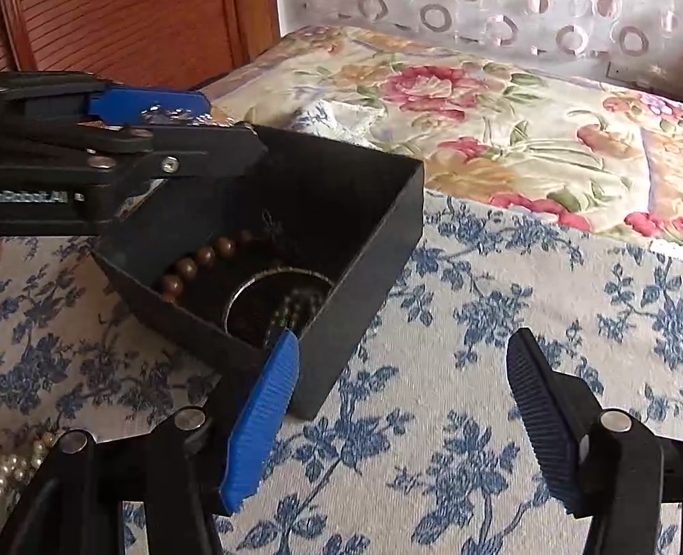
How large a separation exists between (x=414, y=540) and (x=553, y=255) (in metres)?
0.17

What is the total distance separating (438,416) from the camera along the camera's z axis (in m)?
0.18

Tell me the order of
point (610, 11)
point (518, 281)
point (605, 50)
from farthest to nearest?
point (605, 50) > point (610, 11) > point (518, 281)

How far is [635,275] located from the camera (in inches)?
8.17

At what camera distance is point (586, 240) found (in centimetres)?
23.0

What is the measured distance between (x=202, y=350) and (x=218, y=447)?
0.12 meters

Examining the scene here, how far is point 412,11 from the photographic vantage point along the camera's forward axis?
1.73m

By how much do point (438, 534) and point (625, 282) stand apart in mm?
174

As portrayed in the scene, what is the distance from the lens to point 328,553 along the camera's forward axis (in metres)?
0.14

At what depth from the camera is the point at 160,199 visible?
0.22m

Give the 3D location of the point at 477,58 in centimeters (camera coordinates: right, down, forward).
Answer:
(40.2, -66.4, 111.1)

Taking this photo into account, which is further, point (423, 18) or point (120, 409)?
point (423, 18)

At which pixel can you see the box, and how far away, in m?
(357, 291), 0.181 m

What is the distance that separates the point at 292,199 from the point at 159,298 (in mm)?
119

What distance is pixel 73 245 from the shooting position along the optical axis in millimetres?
285

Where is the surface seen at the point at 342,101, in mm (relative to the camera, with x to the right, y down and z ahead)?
(-5, -438, 991)

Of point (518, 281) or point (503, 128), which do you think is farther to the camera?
point (503, 128)

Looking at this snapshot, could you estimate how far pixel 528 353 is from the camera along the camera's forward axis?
3.84 inches
